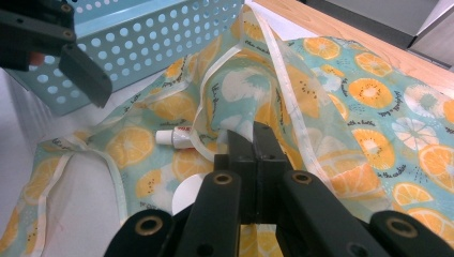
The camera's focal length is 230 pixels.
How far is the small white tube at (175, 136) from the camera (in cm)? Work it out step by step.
Real size ≈ 1.9 cm
Edges: (175, 127), (175, 148)
Size in the image = 148 - 127 = 21 px
Depth = focal length * real size / size in the image = 230 * 1.9 / 21 = 20.8 cm
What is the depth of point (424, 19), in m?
1.290
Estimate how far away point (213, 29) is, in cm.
31.3
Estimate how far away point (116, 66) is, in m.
0.261
